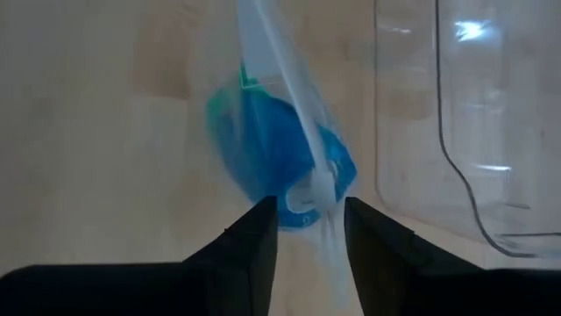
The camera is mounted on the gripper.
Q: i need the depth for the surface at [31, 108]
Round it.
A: It's roughly 8 in from the lens.
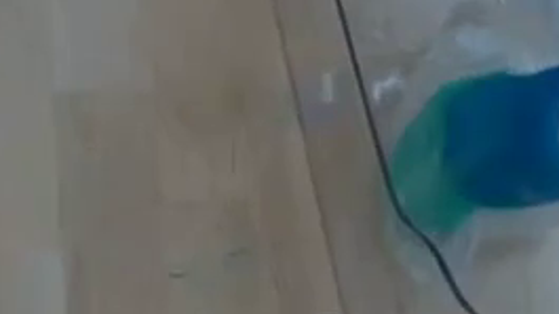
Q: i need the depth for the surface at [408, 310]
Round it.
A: It's roughly 12 in from the lens.
